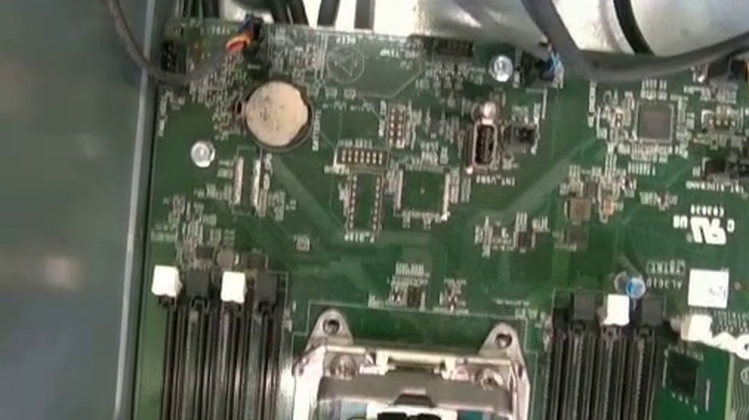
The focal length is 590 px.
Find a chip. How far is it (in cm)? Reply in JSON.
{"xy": [653, 122], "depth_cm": 19.1}
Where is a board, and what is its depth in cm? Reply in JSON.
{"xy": [413, 218], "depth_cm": 19.1}
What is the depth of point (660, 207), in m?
0.191
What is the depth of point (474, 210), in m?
0.191
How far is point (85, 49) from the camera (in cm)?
14.8
